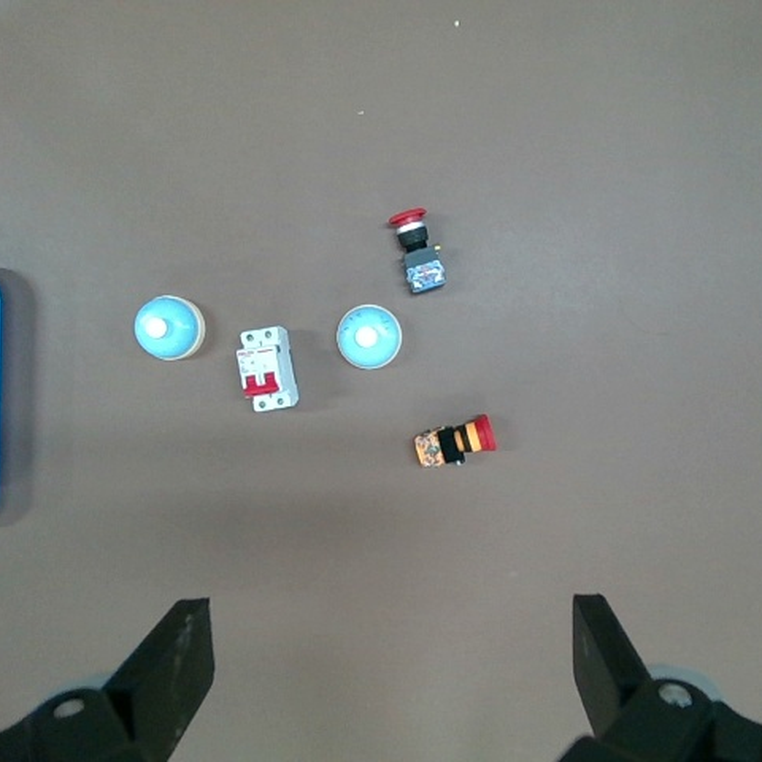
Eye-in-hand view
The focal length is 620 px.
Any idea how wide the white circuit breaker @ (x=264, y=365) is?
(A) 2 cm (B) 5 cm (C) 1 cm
B

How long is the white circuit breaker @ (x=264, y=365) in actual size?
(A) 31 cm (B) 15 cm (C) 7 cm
C

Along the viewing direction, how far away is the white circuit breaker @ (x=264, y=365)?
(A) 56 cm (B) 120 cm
A

